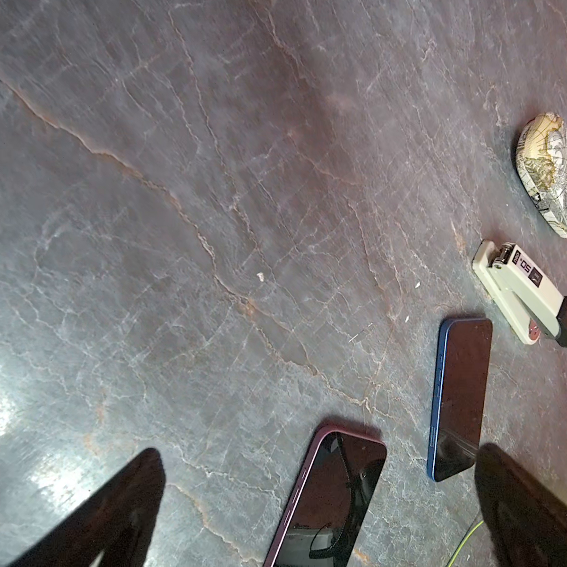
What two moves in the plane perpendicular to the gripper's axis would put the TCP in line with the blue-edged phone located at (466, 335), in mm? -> right 139 mm and down 91 mm
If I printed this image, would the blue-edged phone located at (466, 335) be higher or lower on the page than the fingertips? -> higher
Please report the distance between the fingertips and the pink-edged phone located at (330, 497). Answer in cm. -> 16.9 cm
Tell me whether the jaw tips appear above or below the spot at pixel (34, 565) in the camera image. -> above
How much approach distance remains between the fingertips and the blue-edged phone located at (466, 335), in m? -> 0.185 m
